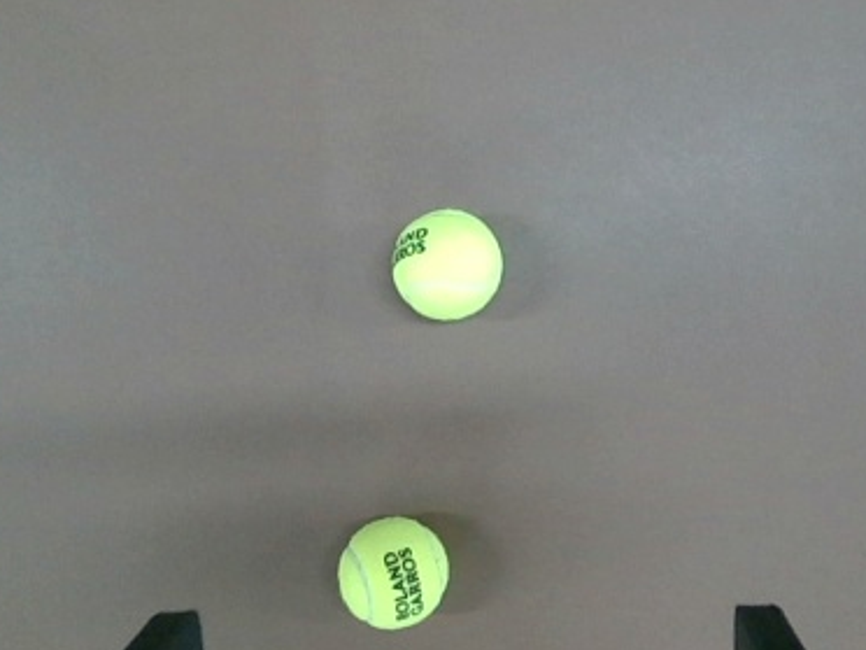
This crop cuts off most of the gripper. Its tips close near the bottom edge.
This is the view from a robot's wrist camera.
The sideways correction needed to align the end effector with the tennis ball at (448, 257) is 3.3 centimeters to the left.
